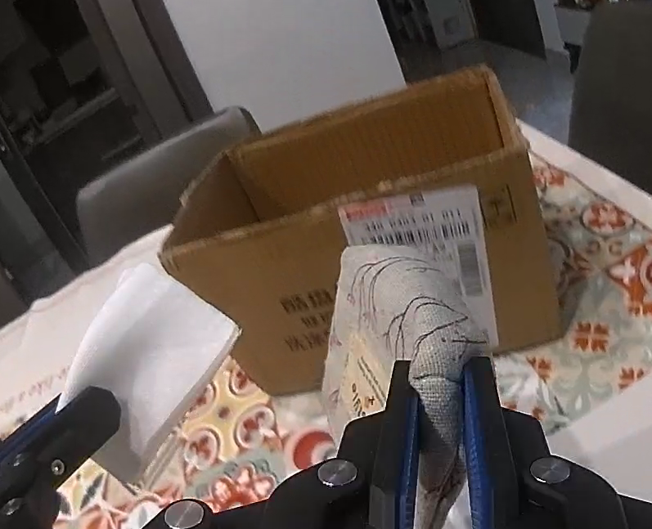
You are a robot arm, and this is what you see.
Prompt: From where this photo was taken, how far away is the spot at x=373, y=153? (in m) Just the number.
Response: 0.39

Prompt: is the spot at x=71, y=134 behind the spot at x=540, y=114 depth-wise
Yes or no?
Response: Yes.

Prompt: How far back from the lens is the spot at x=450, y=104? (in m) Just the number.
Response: 0.35

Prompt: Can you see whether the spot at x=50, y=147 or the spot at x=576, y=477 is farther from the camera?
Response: spot at x=50, y=147

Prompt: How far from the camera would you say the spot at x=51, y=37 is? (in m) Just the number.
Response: 3.04

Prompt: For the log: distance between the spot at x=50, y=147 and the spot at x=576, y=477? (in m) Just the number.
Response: 3.77

